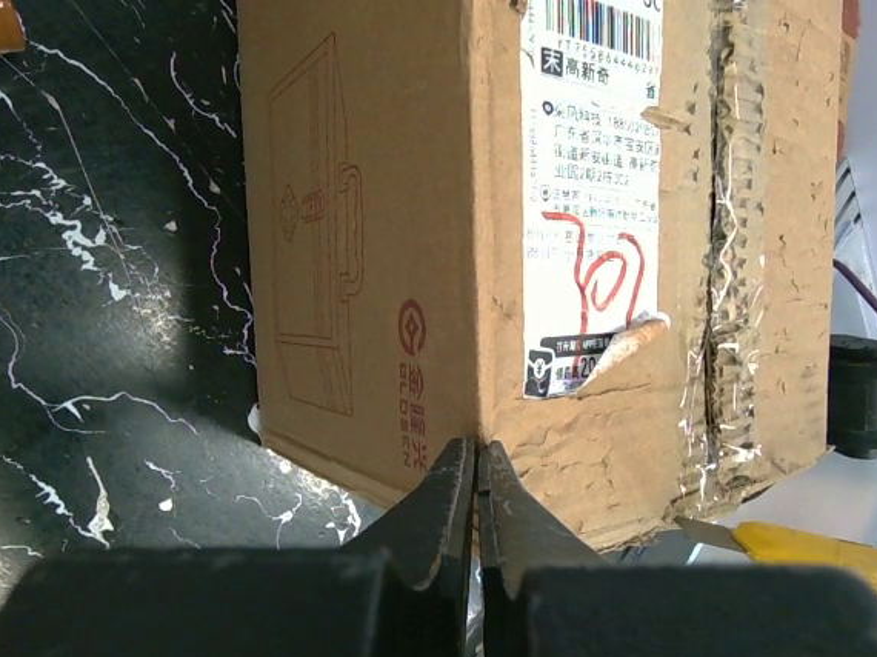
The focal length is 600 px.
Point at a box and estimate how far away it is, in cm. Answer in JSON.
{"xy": [476, 245], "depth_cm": 13.4}
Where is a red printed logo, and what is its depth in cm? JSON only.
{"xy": [411, 323], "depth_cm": 15.9}
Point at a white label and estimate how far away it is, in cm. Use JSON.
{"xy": [593, 53], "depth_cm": 15.1}
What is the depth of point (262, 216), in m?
0.26
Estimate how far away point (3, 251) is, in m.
0.23
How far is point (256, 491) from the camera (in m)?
0.30
